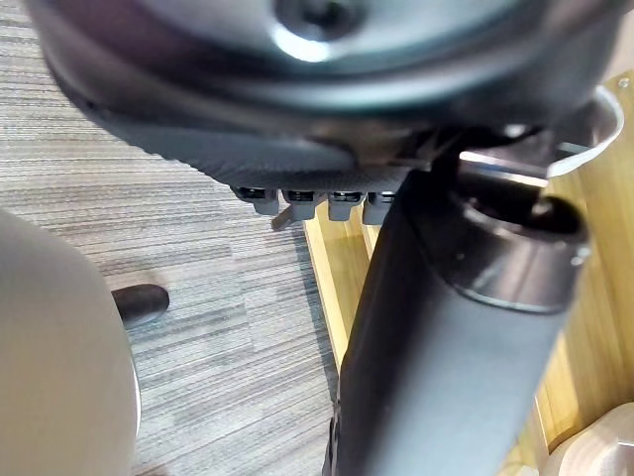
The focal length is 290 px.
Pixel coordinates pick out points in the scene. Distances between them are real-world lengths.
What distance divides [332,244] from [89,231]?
1.343ft

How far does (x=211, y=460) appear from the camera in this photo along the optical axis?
0.533m

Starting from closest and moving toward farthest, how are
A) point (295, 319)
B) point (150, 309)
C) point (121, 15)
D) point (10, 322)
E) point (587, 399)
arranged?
point (121, 15)
point (10, 322)
point (587, 399)
point (150, 309)
point (295, 319)

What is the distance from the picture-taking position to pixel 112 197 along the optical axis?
0.503 metres

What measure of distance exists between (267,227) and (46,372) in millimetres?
513

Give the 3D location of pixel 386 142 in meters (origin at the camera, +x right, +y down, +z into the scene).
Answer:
(0.009, -0.018, 0.047)

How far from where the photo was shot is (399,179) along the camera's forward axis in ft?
0.190

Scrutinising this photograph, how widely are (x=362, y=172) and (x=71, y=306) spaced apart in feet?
0.654

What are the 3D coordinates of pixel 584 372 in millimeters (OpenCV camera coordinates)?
(285, 132, 324)

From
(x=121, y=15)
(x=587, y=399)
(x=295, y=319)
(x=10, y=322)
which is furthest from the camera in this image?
(x=295, y=319)

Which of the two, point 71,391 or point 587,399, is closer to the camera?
point 71,391

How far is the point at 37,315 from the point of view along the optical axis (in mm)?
146

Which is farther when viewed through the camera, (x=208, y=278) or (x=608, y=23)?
(x=208, y=278)

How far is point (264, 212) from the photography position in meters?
0.114

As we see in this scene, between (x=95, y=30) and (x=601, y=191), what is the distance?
499 mm

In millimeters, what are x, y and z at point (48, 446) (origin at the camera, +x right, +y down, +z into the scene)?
(-129, 89, 131)

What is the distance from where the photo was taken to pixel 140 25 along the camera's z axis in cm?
3.7

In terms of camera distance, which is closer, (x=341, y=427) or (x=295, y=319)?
(x=341, y=427)

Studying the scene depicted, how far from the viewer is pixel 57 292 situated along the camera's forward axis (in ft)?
0.543

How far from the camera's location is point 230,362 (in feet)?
1.869

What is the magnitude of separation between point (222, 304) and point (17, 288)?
446mm

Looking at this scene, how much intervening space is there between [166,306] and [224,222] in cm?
18.8

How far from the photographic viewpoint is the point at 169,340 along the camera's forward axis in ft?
1.714
